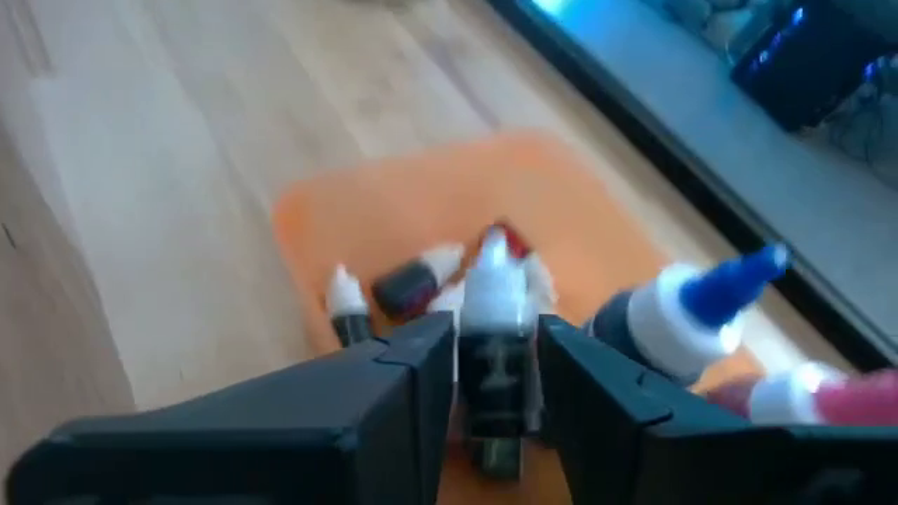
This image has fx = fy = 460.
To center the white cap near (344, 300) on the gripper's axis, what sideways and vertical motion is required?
55 millimetres left, 23 millimetres down
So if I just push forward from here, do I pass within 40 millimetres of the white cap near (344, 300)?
No
